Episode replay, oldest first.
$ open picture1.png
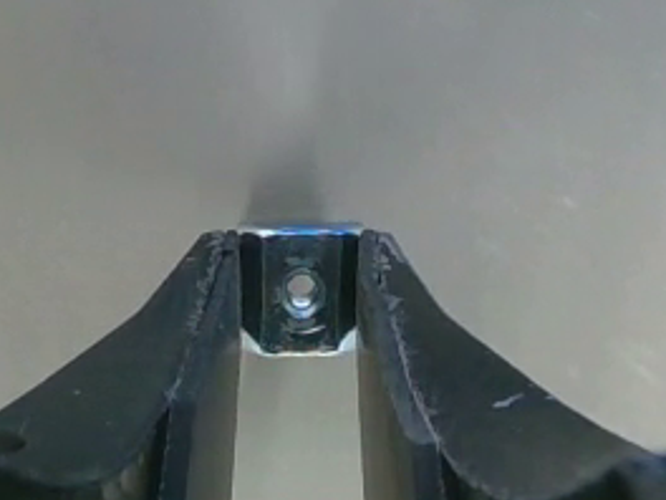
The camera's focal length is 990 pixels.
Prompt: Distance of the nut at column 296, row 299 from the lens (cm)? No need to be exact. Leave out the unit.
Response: 15

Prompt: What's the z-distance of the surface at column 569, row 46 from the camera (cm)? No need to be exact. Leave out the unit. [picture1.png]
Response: 17

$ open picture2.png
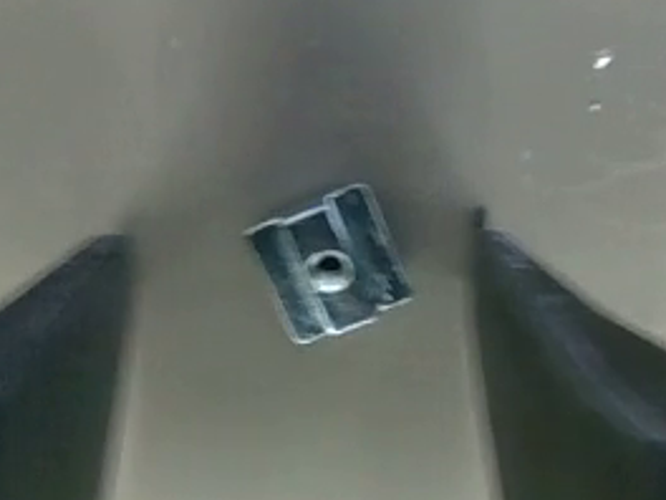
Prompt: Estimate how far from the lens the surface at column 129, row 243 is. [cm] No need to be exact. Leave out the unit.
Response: 15

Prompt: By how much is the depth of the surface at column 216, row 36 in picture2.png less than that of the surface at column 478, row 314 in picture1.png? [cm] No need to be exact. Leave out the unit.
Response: 3

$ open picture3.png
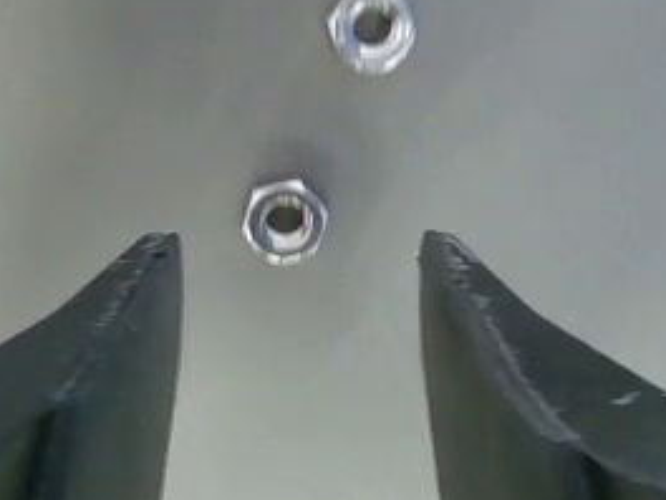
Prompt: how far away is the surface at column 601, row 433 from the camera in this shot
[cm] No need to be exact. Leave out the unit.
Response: 8

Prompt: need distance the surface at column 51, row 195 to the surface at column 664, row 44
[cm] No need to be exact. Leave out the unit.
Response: 11

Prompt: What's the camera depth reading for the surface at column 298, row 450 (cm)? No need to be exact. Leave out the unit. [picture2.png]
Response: 16

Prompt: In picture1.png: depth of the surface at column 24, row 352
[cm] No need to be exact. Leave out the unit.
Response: 16

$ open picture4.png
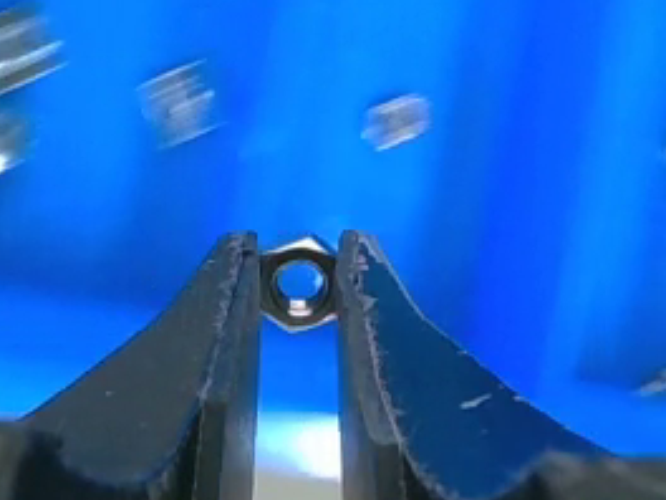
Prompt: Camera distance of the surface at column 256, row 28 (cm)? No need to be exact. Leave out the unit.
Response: 27

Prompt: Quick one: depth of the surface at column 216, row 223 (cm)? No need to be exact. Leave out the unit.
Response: 27

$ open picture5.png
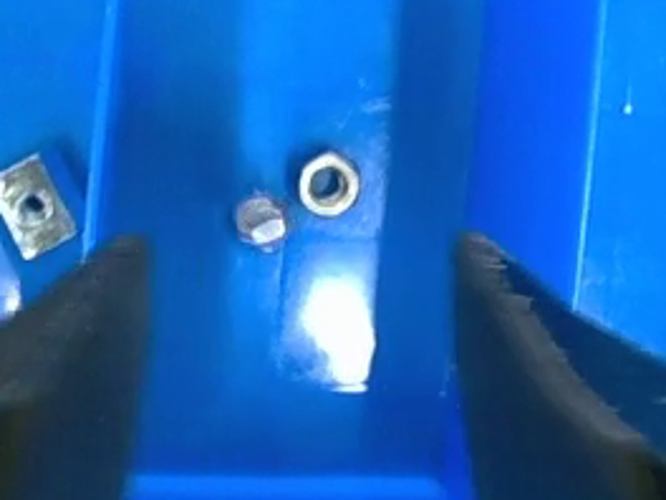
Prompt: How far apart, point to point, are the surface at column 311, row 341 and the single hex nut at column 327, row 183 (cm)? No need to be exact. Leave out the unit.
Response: 4

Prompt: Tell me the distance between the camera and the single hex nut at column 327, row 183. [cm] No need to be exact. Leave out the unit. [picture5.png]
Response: 22

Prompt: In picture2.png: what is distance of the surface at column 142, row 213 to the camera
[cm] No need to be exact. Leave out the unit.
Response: 15

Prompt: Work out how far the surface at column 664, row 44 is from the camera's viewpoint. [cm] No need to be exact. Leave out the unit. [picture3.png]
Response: 17

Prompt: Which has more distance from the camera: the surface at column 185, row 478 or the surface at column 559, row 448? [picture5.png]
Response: surface at column 185, row 478

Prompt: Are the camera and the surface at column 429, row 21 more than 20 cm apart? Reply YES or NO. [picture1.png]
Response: NO

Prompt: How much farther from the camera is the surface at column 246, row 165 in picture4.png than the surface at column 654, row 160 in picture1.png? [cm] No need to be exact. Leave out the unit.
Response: 10

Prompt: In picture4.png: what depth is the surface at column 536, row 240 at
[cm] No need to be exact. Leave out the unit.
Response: 27

